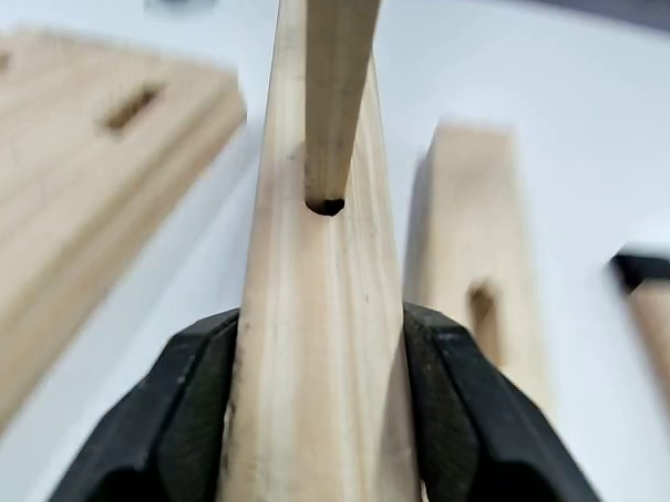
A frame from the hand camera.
- How far do you reckon the tilted crossbar near (x=338, y=73) is from the leg near (x=319, y=261)?
- around 4.4cm
- So how far is point (x=178, y=279) from point (x=347, y=81)?
- around 10.9cm
- Quick one: point (x=524, y=336) or the leg near (x=319, y=261), which is farther out from the camera?
- point (x=524, y=336)
- Which one is closer to the lens, point (x=99, y=334) or point (x=347, y=81), in this image?
- point (x=347, y=81)
